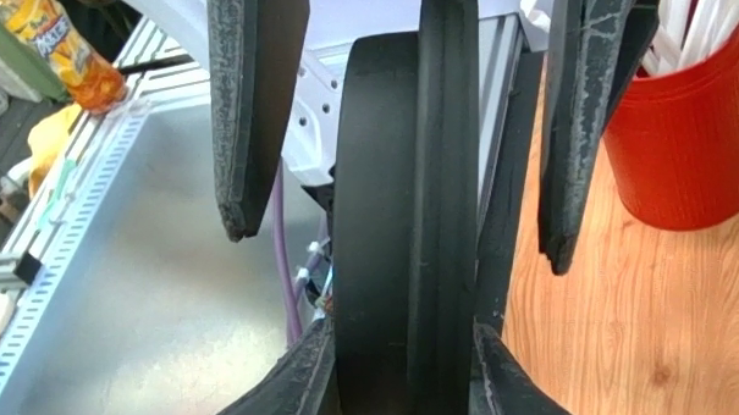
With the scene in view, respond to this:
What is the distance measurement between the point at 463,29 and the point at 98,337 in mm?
725

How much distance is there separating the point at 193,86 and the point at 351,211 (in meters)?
0.930

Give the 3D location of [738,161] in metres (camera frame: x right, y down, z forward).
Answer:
(0.255, -0.032, 0.536)

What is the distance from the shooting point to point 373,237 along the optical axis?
0.115 m

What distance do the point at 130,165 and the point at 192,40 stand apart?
0.490 meters

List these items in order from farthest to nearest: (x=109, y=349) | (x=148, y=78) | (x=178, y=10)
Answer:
1. (x=148, y=78)
2. (x=109, y=349)
3. (x=178, y=10)

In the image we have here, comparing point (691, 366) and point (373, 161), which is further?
point (691, 366)

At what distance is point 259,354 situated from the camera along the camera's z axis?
66.8 cm

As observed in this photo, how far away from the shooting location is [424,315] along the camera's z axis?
110mm

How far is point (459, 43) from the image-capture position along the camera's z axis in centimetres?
11.9

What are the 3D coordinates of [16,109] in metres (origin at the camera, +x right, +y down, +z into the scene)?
(-1.371, -0.380, 3.135)

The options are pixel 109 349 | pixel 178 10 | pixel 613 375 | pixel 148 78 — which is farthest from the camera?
pixel 148 78

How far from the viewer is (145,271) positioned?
2.655 feet

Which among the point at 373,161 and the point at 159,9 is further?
the point at 159,9

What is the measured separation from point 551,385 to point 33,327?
0.557m

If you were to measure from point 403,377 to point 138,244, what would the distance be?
768 millimetres

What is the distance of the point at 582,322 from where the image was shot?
560mm

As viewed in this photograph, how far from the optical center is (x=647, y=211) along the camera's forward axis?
57.7 centimetres

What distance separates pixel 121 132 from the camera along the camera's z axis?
39.46 inches

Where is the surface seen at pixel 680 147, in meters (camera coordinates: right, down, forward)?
(0.206, -0.040, 0.513)

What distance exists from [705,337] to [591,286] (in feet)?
0.299

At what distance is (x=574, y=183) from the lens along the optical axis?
0.409ft

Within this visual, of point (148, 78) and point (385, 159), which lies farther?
point (148, 78)
